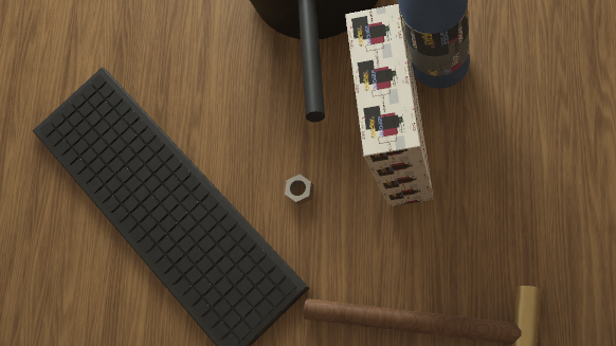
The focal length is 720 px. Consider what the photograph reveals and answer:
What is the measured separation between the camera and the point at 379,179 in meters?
0.790

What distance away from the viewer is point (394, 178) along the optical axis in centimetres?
79.1

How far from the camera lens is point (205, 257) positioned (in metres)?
0.921

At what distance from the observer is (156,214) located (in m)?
0.954

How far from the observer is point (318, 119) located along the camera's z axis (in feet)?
2.680

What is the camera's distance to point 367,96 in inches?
28.77

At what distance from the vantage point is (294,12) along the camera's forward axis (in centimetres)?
92.3

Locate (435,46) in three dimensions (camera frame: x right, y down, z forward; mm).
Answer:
(145, -144, 821)

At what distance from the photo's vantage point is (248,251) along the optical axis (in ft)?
2.986

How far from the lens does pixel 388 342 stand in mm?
853
